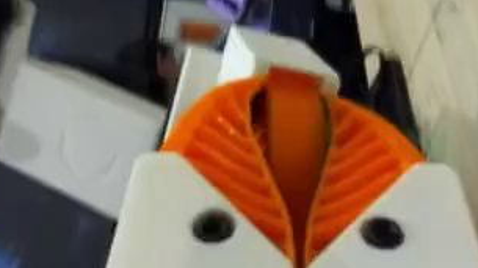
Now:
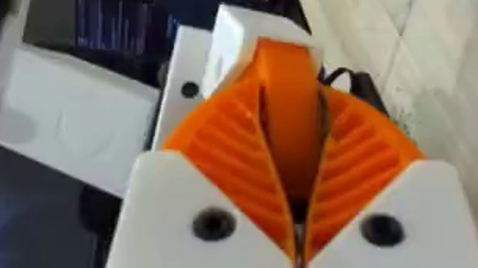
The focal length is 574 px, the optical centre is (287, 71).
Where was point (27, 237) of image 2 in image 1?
hidden
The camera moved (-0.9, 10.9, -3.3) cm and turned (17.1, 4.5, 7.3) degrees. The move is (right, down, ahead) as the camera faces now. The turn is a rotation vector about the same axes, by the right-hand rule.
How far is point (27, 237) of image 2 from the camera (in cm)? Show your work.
Same point in image 1: hidden, so can't triangulate
Estimated depth ≈ 151.7 cm
